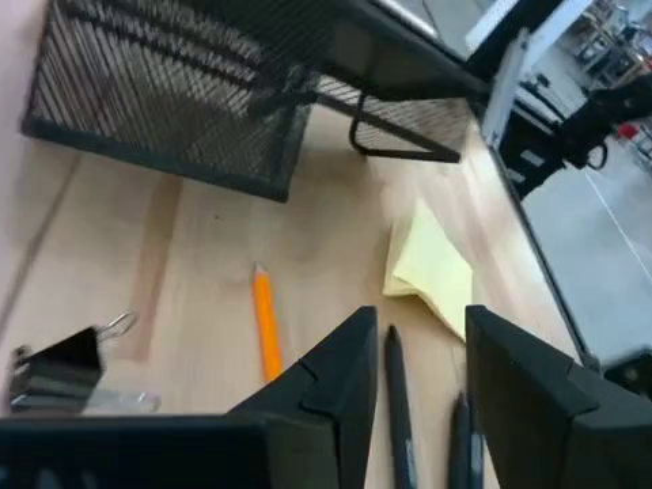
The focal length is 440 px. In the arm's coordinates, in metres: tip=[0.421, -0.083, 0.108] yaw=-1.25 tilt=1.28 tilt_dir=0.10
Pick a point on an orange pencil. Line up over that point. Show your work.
Orange pencil: pixel (262, 292)
Spot straight below the gripper: (253, 465)
Error right in the picture ≈ -0.016 m, after correcting for the viewing angle (in raw pixels, the point is right of the landing spot)
Error up in the picture ≈ 0.076 m
Picture right, in the arm's axes = (cos(yaw), sin(yaw)) = (cos(-1.25), sin(-1.25)) = (0.315, -0.949)
Picture up, in the arm's axes = (-sin(yaw), cos(yaw)) = (0.949, 0.315)
Move = error right * picture right + error up * picture up = -0.016 * (0.315, -0.949) + 0.076 * (0.949, 0.315) = (0.067, 0.039) m
Goal = tip + move = (0.421, -0.083) + (0.067, 0.039) = (0.488, -0.044) m
Length of the move = sqrt(0.067^2 + 0.039^2) = 0.078 m
Lined up before the move (within 0.02 m)? 0.078 >= 0.02, so no
